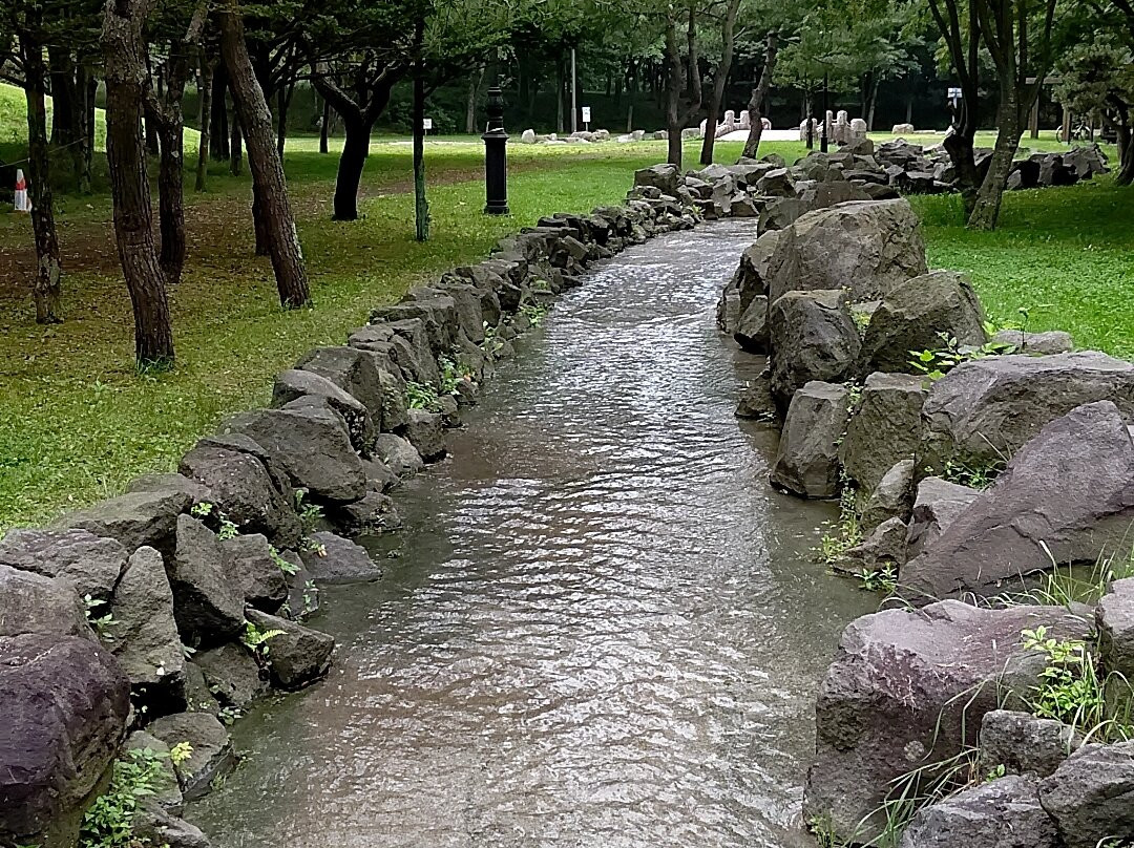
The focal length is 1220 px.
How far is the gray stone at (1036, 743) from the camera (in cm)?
387.1
